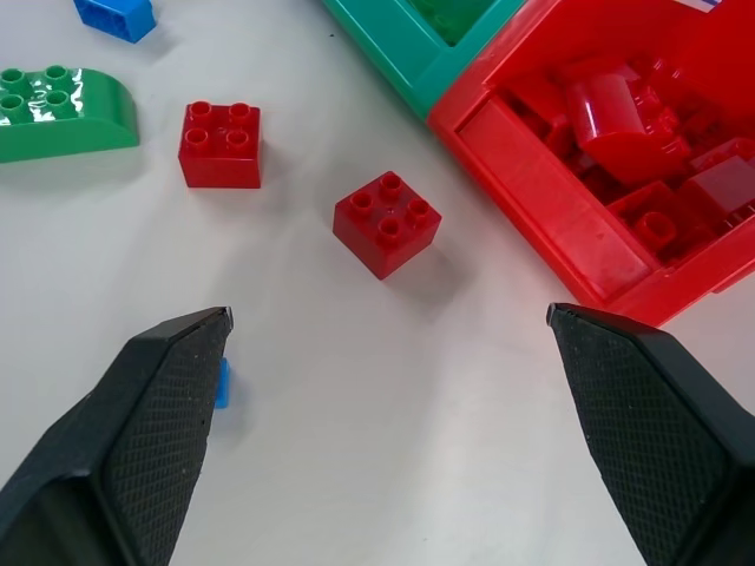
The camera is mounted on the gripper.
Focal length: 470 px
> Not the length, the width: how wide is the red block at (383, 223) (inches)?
Best guess: 1.4 in.
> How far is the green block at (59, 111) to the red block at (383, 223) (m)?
Looks like 0.140 m.
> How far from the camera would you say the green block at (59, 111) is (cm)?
18.8 cm from the camera.
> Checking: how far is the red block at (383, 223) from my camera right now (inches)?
About 7.2 in from the camera.
